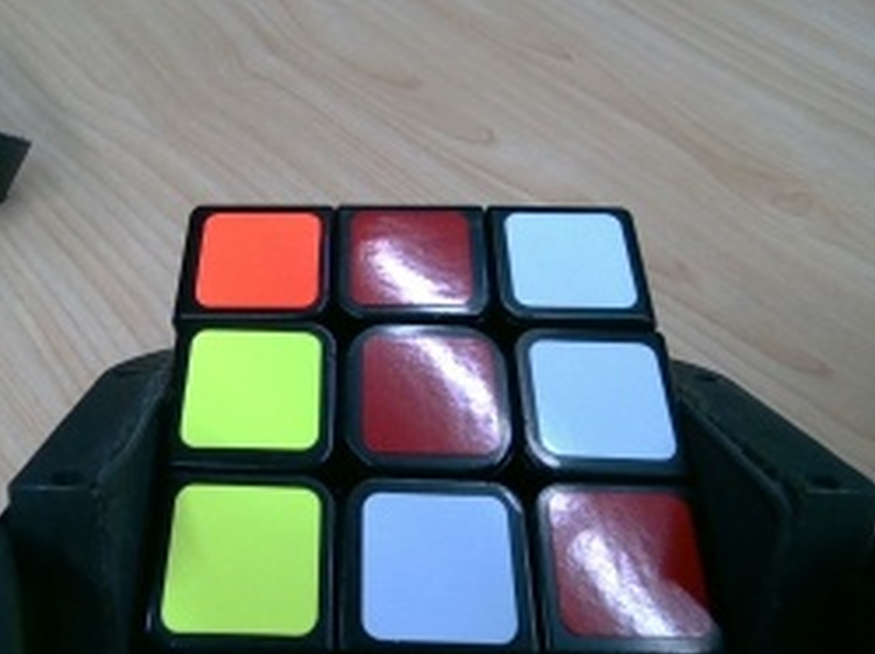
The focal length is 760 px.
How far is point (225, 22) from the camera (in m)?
0.32
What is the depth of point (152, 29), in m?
0.32
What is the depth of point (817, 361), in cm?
22.2
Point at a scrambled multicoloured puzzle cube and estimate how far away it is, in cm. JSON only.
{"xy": [425, 571], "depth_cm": 7.9}
